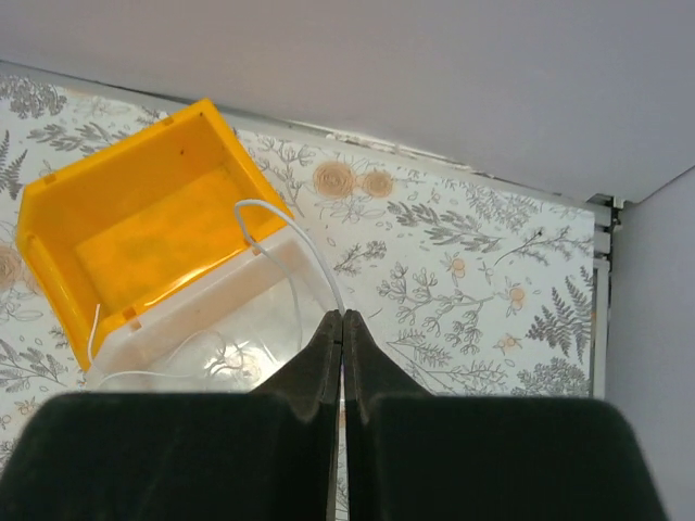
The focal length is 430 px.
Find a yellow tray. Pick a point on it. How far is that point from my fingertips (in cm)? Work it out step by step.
Where the fingertips would meet: pixel (343, 320), depth ≈ 14.9 cm
Yellow tray: pixel (124, 227), depth ≈ 36.1 cm
Ahead = object depth − fingertip depth = 36.1 − 14.9 = 21.2 cm
Right of the fingertips ≈ -18.9 cm
Down from the fingertips ≈ -5.1 cm
Distance = √(ahead² + right² + down²) = √(21.2² + (-18.9)² + (-5.1)²) = 28.9 cm
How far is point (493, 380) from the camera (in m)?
0.353
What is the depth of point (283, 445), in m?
0.038
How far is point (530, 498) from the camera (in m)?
0.029
